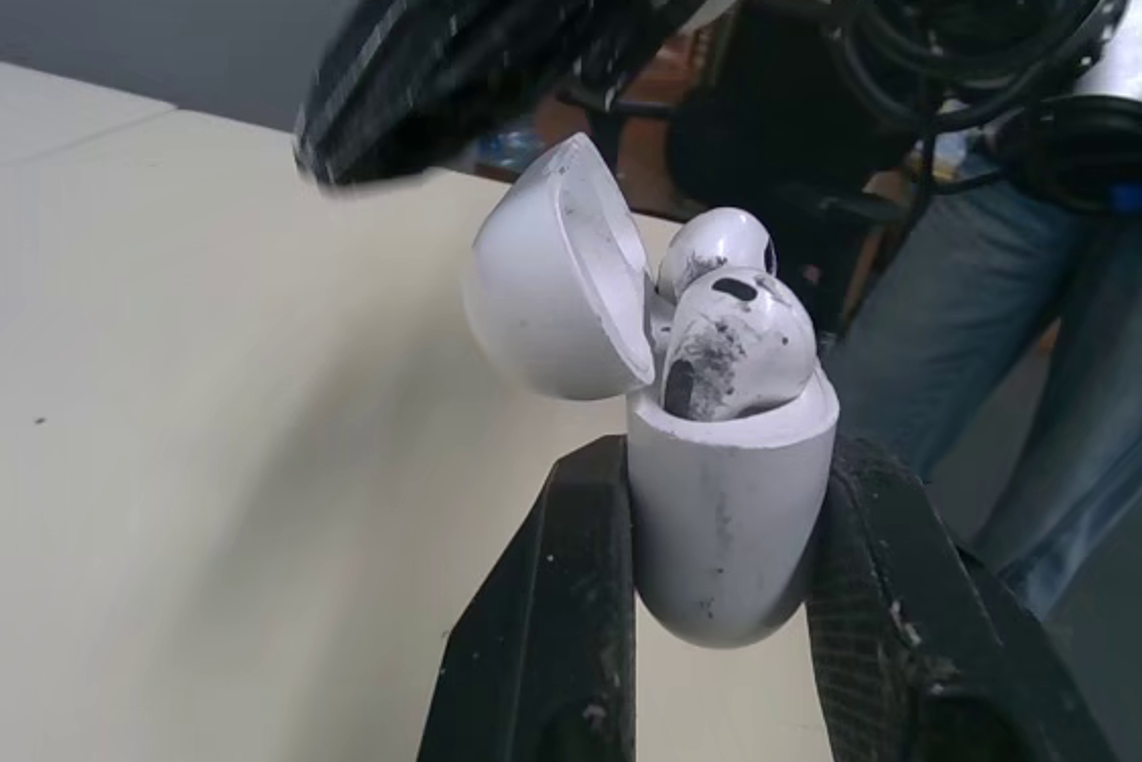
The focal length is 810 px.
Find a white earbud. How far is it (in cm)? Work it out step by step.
Position in the image: (742, 348)
Edge pixels: (739, 269), (739, 415)
Size in the image = 415 - 269 = 146 px
Physical size ≈ 1.4 cm
Depth = focal length * physical size / size in the image = 810 * 1.4 / 146 = 7.8 cm
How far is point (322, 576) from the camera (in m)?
0.212
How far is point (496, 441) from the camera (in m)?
0.285
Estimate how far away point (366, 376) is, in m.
0.303
